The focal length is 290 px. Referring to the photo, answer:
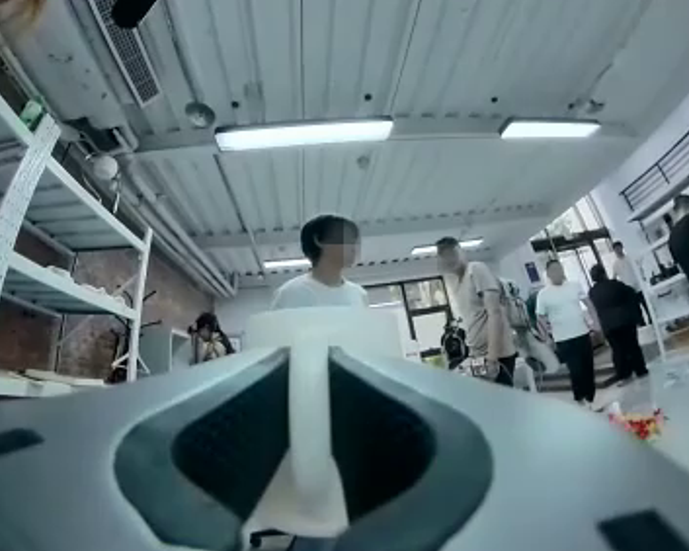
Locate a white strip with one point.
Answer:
[303,432]

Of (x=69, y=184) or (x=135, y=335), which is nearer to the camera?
(x=69, y=184)

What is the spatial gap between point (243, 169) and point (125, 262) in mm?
1477

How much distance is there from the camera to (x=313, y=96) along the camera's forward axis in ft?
6.25

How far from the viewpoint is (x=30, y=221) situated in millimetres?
1144

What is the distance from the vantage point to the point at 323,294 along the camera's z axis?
113.6cm

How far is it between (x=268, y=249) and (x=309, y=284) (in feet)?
10.73

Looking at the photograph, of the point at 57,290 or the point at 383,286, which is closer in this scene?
the point at 57,290

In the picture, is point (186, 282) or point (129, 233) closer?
point (129, 233)

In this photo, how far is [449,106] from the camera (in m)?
2.20

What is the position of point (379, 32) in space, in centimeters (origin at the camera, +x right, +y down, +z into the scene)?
(27.6, -151.5, 147.5)

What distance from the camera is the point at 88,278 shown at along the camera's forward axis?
6.029 feet

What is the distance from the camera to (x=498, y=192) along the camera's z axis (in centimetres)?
390.8

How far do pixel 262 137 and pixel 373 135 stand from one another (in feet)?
2.55

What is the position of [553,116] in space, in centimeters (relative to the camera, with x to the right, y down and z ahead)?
(221.5, -148.3, 246.0)

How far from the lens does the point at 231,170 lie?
2567mm

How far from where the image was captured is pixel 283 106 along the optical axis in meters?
1.94

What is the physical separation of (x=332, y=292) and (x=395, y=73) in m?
1.69
